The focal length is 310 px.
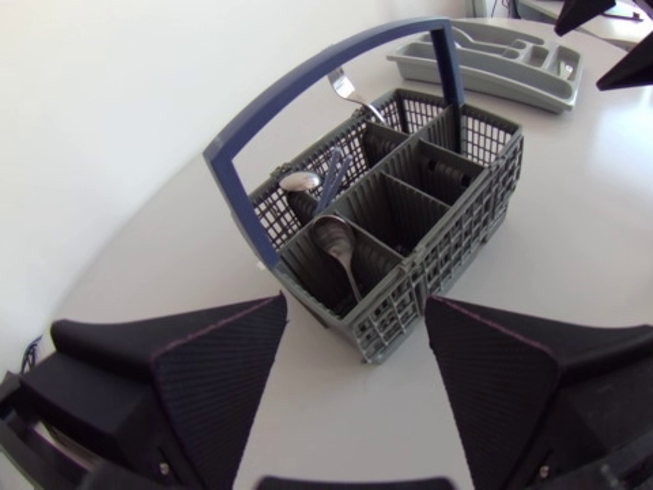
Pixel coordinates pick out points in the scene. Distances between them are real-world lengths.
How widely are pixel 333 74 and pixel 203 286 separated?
300 millimetres

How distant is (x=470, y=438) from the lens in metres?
0.067

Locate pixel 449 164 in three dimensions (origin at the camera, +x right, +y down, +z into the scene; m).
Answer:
(0.103, -0.067, 0.238)

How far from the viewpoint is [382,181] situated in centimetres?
23.9

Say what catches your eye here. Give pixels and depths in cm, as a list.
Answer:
- grey organizer (490, 56): 42.1 cm
- spoon (333, 245): 22.2 cm

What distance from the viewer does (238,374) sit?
0.073m

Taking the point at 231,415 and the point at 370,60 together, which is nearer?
the point at 231,415

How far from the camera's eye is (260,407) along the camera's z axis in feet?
0.875

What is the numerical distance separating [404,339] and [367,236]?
0.369 ft

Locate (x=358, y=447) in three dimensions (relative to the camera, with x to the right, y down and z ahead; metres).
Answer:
(0.023, 0.172, 0.220)

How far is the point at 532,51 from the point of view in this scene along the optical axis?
0.429m

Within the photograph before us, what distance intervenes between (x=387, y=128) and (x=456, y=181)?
0.274 feet

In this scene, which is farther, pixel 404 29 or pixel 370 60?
pixel 370 60

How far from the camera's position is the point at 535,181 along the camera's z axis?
30.6 cm

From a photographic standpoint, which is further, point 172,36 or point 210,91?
point 210,91

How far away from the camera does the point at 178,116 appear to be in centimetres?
55.4

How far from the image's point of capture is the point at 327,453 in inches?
8.79

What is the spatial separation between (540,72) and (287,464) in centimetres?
64.7
